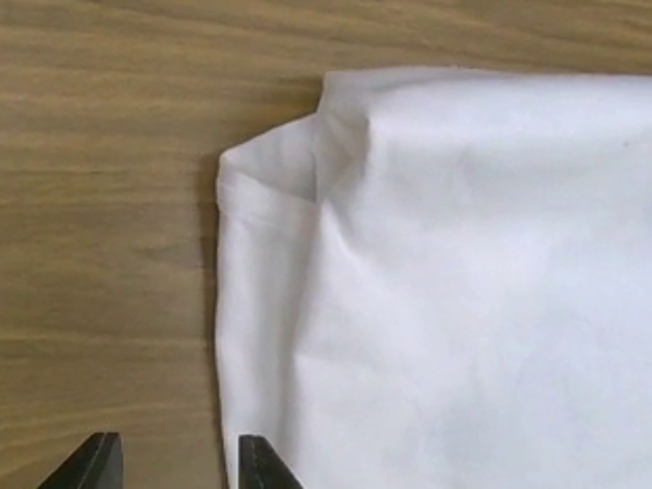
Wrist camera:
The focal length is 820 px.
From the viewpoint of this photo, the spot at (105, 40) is 259 mm away.
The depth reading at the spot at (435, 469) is 281 mm.
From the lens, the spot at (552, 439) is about 295 mm away.
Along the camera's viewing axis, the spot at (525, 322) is 288 mm out.
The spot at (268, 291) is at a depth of 270 mm.
